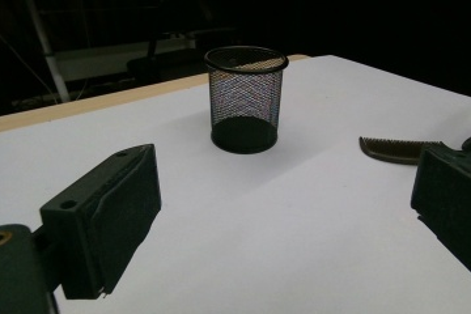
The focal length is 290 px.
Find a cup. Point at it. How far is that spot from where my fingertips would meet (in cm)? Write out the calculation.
Where the fingertips would meet: at (293, 162), depth ~ 11.2 cm
Cup: at (253, 113), depth ~ 30.2 cm
Ahead = object depth - fingertip depth = 30.2 - 11.2 = 19.0 cm
Right of the fingertips ~ -2.6 cm
Down from the fingertips ~ -4.9 cm
Total distance = sqrt(ahead**2 + right**2 + down**2) = sqrt(19.0**2 + (-2.6)**2 + (-4.9)**2) = 19.8 cm
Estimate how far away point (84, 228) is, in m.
0.062
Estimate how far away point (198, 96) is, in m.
0.453
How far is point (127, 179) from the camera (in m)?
0.077
